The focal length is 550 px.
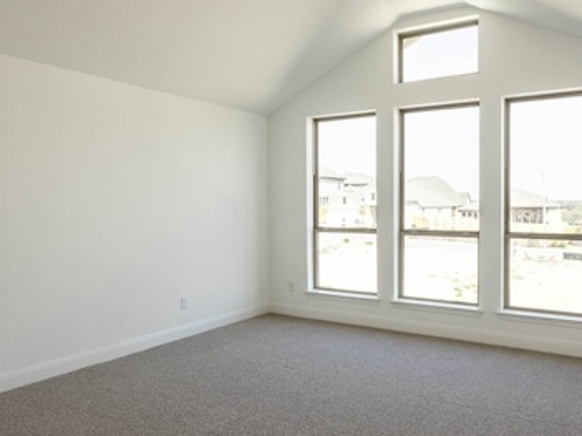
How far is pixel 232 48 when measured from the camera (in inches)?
196

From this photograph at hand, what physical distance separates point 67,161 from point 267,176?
2.77 meters

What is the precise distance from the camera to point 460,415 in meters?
3.56

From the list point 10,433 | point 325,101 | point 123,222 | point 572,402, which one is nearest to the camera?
point 10,433

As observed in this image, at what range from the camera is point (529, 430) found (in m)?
3.35

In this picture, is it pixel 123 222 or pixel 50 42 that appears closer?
pixel 50 42

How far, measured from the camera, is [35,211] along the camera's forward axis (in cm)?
409

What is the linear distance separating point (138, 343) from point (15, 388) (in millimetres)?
1183

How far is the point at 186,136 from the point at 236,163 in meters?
0.81

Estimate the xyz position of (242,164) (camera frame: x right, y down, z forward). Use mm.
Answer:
(-554, -608, 6234)

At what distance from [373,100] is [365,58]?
462mm

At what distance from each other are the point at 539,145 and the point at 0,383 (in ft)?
16.1

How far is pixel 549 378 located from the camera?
4307 millimetres

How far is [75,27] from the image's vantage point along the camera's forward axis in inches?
152

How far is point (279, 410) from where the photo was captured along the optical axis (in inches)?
141

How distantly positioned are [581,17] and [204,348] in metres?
4.11

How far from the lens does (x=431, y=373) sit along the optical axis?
14.4ft

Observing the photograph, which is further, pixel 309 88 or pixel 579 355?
pixel 309 88

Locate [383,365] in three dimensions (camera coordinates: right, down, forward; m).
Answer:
(0.75, 1.19, 4.58)

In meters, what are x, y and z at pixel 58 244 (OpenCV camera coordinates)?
(-1.84, 0.21, 4.28)

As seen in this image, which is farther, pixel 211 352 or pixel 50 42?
pixel 211 352

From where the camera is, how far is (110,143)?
184 inches

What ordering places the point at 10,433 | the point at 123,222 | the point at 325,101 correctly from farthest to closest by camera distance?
the point at 325,101 → the point at 123,222 → the point at 10,433
